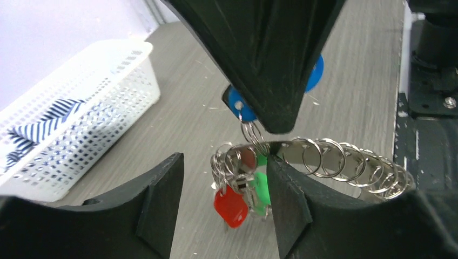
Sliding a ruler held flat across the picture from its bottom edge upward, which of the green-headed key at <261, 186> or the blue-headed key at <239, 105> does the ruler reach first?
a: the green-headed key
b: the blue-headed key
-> a: the green-headed key
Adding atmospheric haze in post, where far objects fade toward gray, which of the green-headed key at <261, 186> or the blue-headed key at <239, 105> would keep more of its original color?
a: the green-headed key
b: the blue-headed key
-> b: the blue-headed key
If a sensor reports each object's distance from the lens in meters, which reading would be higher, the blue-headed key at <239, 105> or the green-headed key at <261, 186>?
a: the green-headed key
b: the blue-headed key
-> a: the green-headed key
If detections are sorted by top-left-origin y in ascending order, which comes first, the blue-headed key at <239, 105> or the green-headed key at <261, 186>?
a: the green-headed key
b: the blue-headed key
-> b: the blue-headed key
